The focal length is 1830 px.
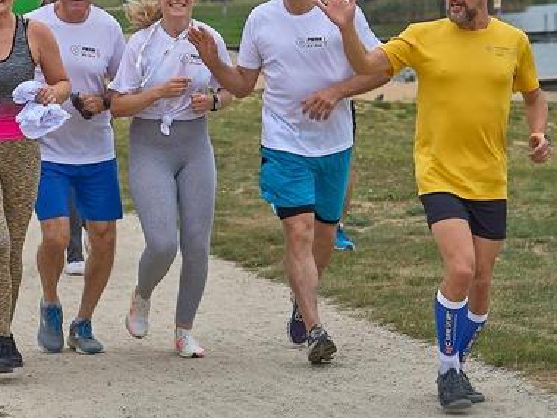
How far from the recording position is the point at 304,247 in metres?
8.69

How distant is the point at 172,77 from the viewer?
8.63 meters

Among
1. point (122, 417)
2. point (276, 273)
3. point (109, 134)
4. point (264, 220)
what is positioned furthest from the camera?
point (264, 220)

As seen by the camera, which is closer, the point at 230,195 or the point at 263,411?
the point at 263,411

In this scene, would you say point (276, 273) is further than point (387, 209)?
No

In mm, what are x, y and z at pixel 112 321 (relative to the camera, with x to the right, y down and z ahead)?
(-942, 639, 10372)

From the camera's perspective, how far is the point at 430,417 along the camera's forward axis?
7628 millimetres

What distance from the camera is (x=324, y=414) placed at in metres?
7.69

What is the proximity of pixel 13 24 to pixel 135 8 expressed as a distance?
2.10ft

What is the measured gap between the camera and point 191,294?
356 inches

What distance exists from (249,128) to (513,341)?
1376cm

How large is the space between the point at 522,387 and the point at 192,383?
1510mm

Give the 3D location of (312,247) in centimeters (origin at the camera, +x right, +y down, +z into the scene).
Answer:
(17, 19, 903)

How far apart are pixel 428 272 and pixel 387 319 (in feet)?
5.49

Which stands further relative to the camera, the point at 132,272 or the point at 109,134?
the point at 132,272

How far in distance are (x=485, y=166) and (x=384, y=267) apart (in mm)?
4147

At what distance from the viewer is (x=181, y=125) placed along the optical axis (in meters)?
8.72

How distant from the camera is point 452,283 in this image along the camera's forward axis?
7.76m

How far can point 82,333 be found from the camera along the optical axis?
9.31 metres

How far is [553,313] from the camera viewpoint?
9949 millimetres

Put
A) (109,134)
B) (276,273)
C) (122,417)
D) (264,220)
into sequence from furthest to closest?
(264,220) > (276,273) > (109,134) > (122,417)

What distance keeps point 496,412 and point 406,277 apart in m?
3.76

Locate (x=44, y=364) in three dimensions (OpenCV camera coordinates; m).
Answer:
(-1.15, 0.76, 8.99)
